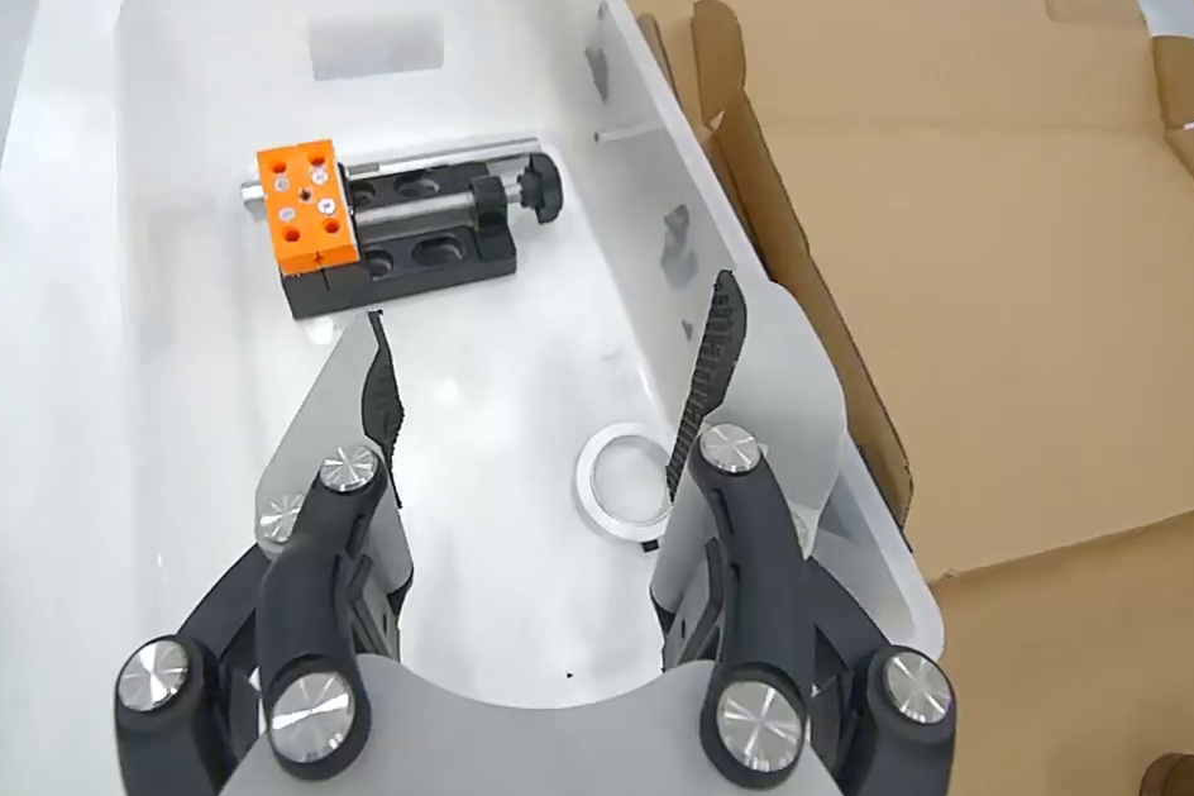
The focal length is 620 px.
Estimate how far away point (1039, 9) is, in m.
0.36
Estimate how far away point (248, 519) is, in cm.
24.0
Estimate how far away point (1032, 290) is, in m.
0.27
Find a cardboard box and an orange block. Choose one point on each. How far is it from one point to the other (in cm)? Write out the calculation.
Cardboard box: pixel (1127, 322), depth ≈ 26.9 cm
Orange block: pixel (306, 200), depth ≈ 25.1 cm
Gap across the image ≈ 37.2 cm
Depth gap = 26.9 - 25.1 = 1.8 cm
Straight-line distance = √(gap across the image² + depth gap²) = √(37.2² + 1.8²) = 37.2 cm
